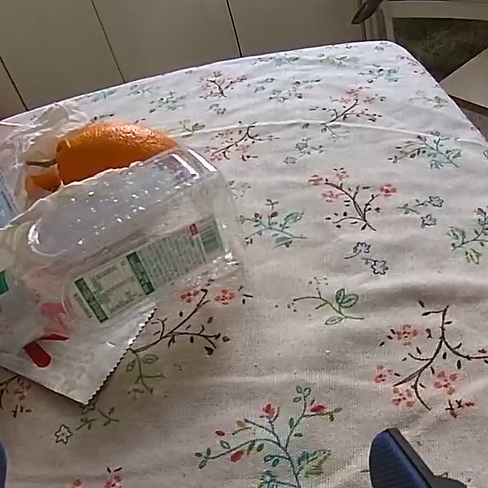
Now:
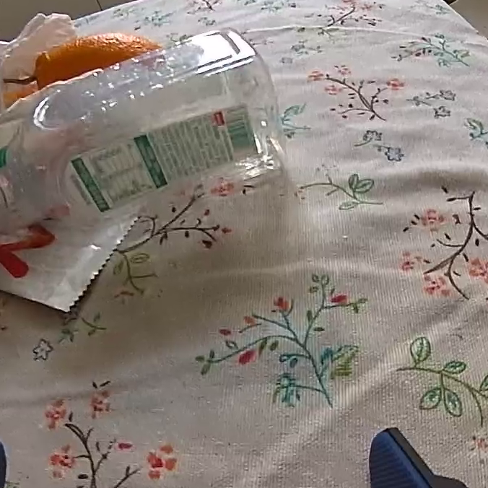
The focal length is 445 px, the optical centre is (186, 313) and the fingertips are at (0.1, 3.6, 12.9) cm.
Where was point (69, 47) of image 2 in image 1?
[88, 136]
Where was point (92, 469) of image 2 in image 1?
out of view
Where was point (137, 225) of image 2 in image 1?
[148, 326]
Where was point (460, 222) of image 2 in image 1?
[431, 336]
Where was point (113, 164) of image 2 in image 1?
[110, 280]
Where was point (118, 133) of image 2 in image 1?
[113, 253]
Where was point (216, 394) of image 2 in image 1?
[209, 485]
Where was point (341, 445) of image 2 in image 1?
out of view
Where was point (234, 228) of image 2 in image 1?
[232, 337]
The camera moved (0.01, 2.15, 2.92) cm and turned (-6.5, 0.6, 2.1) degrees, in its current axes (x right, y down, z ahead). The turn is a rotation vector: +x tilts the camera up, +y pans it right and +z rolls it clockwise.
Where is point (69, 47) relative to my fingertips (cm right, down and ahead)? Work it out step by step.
Match in image 1: (88, 136)
Lens distortion: too large to triangulate
Estimated depth ≈ 25.2 cm
Right of the camera ≈ -7.8 cm
Down from the camera ≈ -17.8 cm
Offset = (right, down, depth) - fingertips = (-7.8, -17.8, 25.2) - (0.1, 3.6, 12.9) = (-7.9, -21.4, 12.3) cm
If I closed now, would that point be between the fingertips? no
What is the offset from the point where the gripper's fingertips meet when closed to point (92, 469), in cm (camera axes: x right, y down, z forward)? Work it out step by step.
Match in image 1: out of view, so can't triangulate
Estimated depth ≈ 13.8 cm
Right of the camera ≈ -3.1 cm
Down from the camera ≈ 5.2 cm
Offset = (right, down, depth) - fingertips = (-3.1, 5.2, 13.8) - (0.1, 3.6, 12.9) = (-3.2, 1.6, 0.9) cm
If I closed now, would that point be between the fingertips? maybe
